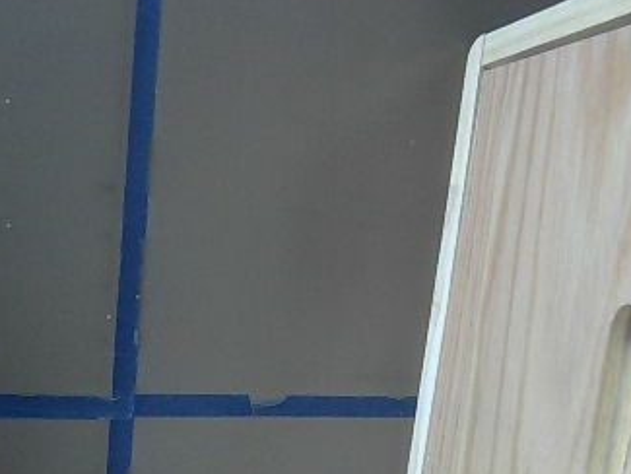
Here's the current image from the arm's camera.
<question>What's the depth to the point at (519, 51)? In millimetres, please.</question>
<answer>~371 millimeters</answer>
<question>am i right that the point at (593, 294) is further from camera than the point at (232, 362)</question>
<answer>nope</answer>
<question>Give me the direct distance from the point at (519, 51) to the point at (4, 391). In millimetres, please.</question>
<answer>~250 millimeters</answer>
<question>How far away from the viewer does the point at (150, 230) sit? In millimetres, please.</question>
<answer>~385 millimeters</answer>
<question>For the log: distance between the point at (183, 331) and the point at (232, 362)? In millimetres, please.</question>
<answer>~25 millimeters</answer>
